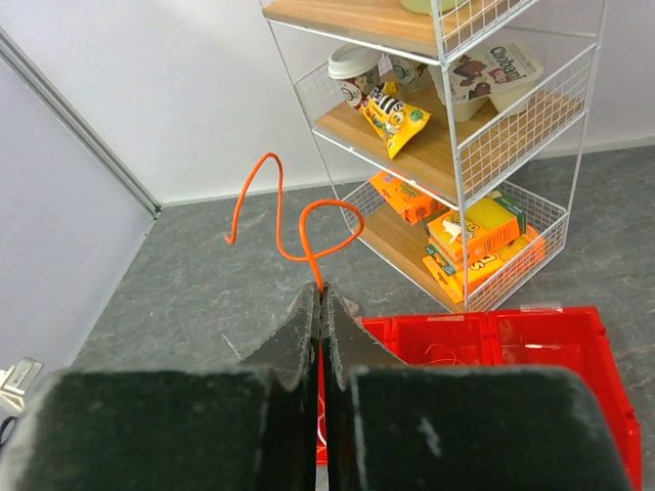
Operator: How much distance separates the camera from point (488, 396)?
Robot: Close to 3.2 centimetres.
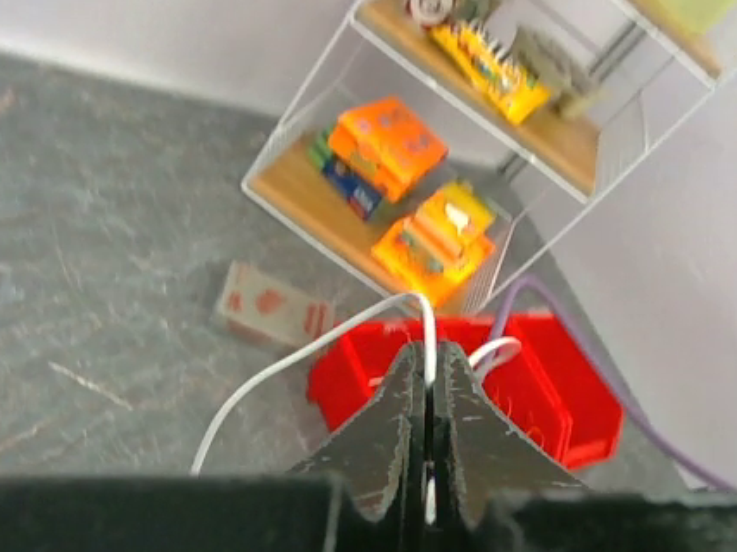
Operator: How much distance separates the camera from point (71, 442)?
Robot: Close to 50.9 centimetres.
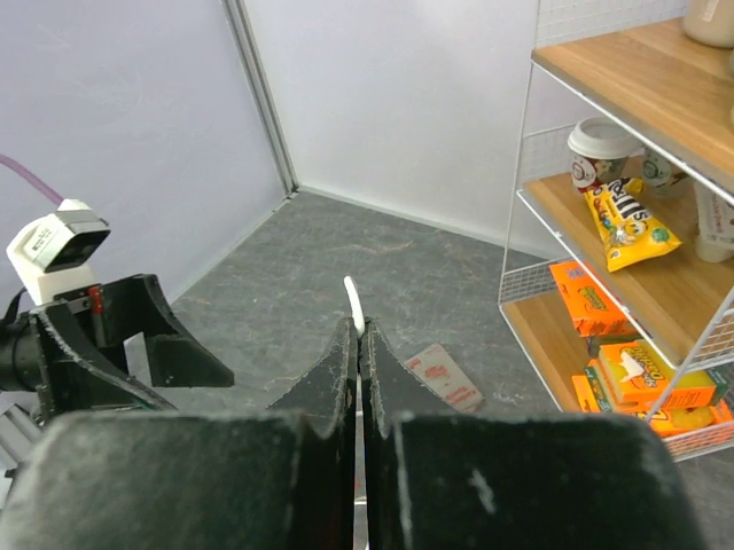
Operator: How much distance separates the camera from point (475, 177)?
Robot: Close to 82.7 centimetres.
